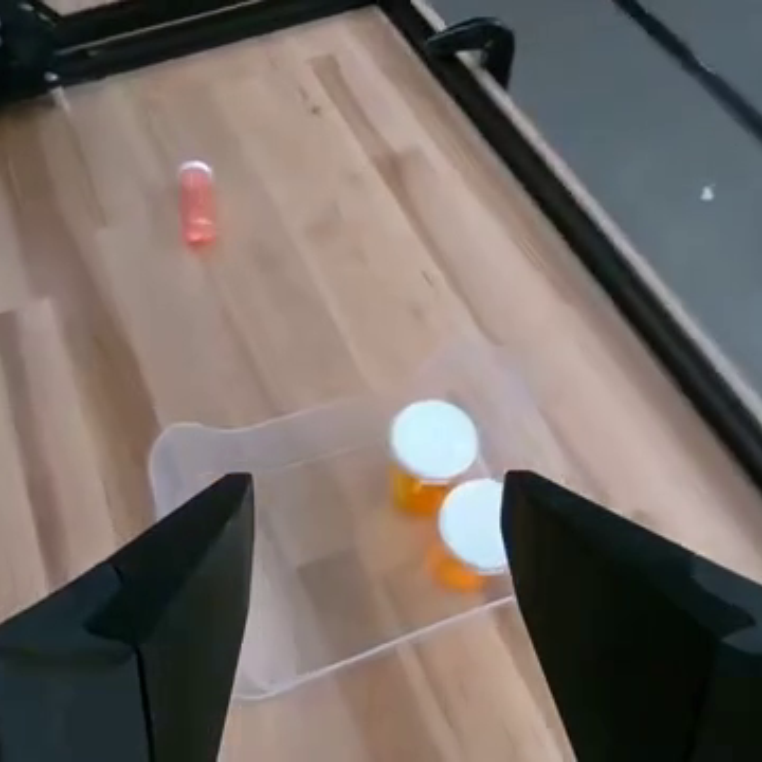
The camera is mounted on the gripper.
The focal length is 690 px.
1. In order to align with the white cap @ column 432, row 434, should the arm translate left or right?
Right
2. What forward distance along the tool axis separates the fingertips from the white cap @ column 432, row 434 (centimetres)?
22.7 centimetres
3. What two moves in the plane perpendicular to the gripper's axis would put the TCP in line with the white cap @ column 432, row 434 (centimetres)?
4.4 centimetres right, then 9.7 centimetres down
